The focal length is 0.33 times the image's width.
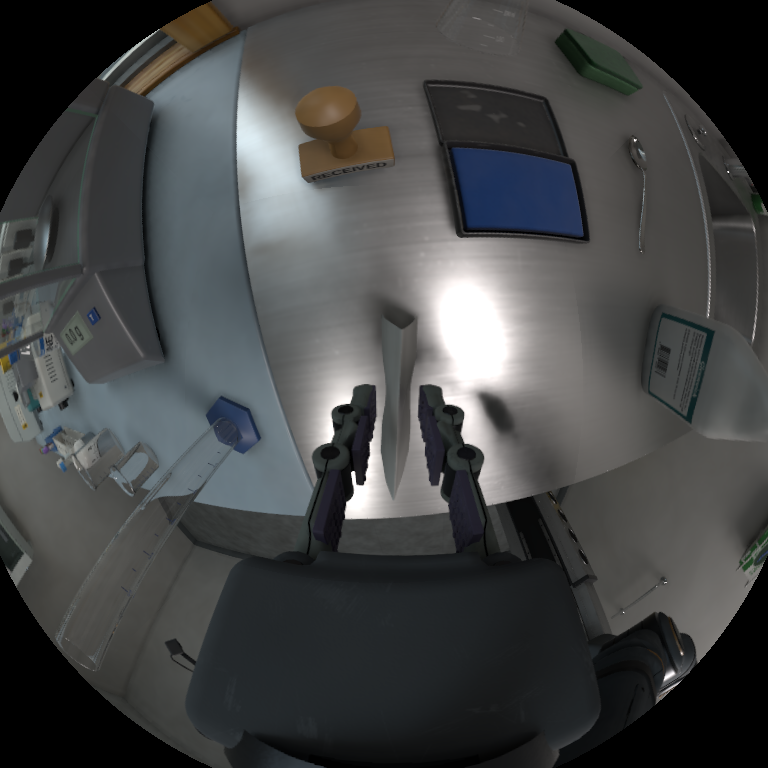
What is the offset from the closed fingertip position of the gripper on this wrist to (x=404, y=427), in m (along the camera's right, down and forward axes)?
(0.007, 0.013, 0.039)

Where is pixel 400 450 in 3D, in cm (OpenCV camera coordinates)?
(1.1, 4.3, 16.2)

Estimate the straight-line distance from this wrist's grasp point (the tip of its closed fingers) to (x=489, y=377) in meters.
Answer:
0.095

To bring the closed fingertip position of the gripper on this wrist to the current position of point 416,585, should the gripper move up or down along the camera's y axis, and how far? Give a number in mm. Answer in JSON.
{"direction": "down", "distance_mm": 20}

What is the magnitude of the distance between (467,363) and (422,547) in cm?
208.2

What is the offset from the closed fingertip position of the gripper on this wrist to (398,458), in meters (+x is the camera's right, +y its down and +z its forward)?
(0.002, 0.029, 0.018)

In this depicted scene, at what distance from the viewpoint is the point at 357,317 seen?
0.176 metres

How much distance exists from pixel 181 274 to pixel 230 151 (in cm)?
11.7

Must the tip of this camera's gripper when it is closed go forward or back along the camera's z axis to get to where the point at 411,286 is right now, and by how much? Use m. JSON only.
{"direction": "forward", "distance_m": 0.027}

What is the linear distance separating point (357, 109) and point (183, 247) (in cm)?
18.5

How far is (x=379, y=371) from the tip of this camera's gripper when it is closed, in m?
0.061

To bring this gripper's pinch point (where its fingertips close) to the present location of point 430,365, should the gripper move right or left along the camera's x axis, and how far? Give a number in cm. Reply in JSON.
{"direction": "right", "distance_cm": 2.8}

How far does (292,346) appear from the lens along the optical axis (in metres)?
0.187

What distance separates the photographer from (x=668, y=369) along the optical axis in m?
0.132

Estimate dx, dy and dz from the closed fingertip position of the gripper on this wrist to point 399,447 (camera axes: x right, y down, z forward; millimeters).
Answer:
(2, 22, 17)

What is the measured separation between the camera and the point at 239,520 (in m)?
1.770

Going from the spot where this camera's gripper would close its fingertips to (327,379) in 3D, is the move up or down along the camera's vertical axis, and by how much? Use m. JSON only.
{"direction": "up", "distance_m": 0.022}

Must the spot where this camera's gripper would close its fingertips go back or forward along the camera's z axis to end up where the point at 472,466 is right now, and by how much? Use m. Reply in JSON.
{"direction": "back", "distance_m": 0.053}

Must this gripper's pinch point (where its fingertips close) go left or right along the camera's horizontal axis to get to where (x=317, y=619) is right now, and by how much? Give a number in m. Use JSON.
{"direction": "left", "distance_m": 0.019}

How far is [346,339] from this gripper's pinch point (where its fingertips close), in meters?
0.076
